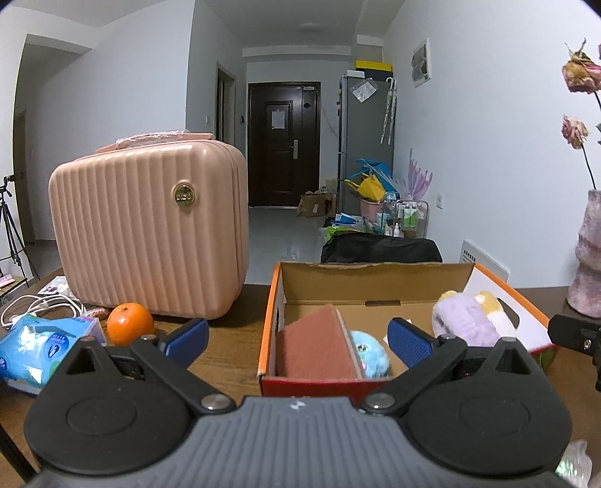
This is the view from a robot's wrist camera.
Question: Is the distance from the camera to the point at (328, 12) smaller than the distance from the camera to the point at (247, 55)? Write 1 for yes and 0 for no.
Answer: 1

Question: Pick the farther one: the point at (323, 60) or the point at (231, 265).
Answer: point at (323, 60)

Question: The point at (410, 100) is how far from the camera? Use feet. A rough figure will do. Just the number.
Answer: 6

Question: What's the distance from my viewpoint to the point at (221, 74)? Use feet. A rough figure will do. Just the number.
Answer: 10

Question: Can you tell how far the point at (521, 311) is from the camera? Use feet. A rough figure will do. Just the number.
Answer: 1

